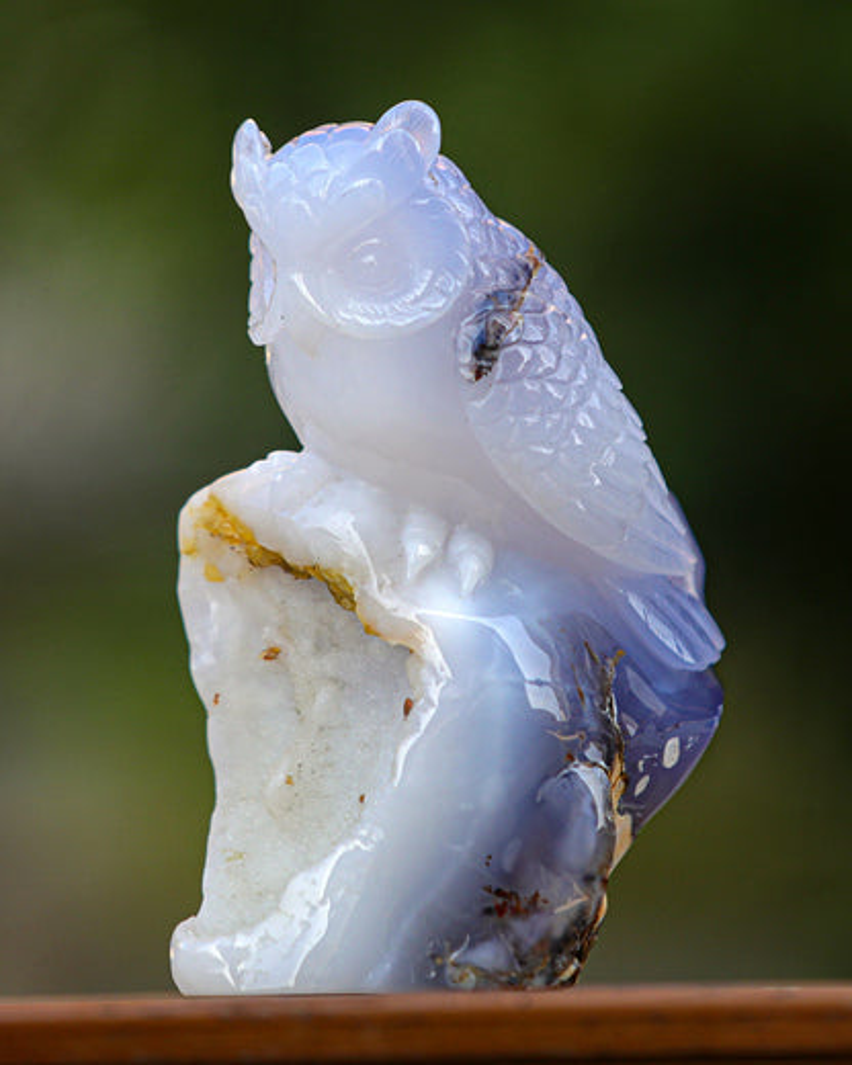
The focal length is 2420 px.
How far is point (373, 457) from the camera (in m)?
0.281
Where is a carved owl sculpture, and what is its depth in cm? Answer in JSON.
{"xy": [490, 508], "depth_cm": 28.1}
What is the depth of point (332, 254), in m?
0.272
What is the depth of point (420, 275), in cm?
27.3
